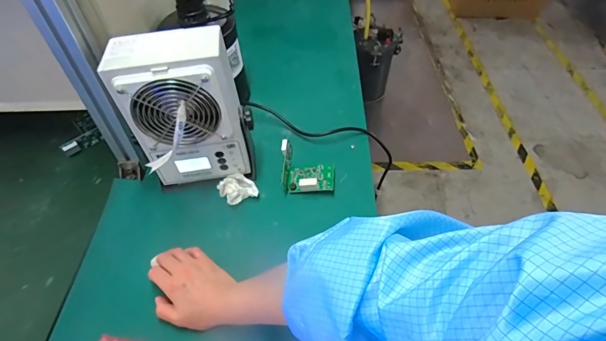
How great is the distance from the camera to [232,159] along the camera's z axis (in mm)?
589

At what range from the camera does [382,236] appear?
0.930 ft

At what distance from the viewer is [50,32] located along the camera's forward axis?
0.45m

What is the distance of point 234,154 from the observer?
58.2 centimetres

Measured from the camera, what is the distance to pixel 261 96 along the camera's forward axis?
81.4cm

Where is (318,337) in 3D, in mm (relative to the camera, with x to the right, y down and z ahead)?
(12, 132, 284)

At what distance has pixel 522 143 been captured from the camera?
187.5cm

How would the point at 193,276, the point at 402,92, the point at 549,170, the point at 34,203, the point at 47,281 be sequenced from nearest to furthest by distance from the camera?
the point at 193,276
the point at 47,281
the point at 34,203
the point at 549,170
the point at 402,92

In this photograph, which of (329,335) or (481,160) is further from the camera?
(481,160)

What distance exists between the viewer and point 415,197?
63.19 inches

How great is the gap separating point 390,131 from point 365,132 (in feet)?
4.54

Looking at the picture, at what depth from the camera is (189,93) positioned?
18.60 inches

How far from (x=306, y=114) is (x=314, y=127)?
0.05 m

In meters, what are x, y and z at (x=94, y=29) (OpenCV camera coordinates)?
(-0.298, -0.202, 0.512)

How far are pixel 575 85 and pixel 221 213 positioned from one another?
252.1 centimetres

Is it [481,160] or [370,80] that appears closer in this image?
[481,160]

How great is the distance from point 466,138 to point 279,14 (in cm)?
127.1

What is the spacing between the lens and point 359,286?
0.27 metres

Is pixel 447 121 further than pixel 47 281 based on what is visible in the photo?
Yes

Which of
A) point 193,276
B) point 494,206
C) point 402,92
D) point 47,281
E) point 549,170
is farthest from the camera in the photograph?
point 402,92

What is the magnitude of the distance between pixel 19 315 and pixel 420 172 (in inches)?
60.63

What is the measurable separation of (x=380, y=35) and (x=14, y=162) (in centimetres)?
165.1

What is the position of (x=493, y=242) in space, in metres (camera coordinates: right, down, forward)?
(0.109, 0.041, 0.204)
